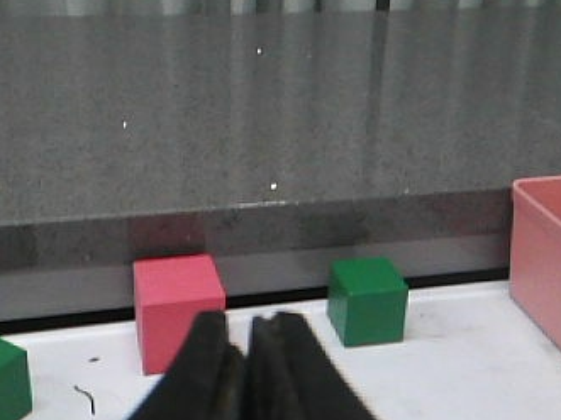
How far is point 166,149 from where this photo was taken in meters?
0.752

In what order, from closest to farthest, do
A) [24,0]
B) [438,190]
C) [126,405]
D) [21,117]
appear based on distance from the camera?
[126,405]
[438,190]
[21,117]
[24,0]

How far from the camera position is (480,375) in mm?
632

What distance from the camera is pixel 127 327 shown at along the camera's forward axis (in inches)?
26.25

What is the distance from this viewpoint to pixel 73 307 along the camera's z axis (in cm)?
66.1

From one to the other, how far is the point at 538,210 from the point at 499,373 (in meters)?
0.131

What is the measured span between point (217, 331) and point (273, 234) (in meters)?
0.561

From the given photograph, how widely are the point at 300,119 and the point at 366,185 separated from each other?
16.1 cm

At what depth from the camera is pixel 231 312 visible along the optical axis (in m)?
0.694

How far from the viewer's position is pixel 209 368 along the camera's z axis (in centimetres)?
10.0

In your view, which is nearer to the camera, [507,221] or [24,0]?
[507,221]

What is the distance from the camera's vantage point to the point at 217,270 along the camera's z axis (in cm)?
67.7

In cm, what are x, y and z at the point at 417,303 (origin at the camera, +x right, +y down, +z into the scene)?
(11.7, 8.0, 71.4)

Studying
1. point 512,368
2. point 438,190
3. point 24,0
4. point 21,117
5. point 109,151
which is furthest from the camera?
point 24,0

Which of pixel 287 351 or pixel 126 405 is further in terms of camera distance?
pixel 126 405

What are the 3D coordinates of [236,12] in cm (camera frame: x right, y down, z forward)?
(-6.7, -29.9, 124.6)

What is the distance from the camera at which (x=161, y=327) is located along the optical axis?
1.963 feet

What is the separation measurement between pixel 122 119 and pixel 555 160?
411 mm

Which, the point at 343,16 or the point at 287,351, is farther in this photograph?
the point at 343,16

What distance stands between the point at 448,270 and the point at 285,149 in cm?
18.1

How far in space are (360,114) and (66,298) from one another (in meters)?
0.363

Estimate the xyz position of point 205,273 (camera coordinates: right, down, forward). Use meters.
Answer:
(-0.056, 0.048, 0.627)

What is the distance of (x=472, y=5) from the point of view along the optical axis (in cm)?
134.6
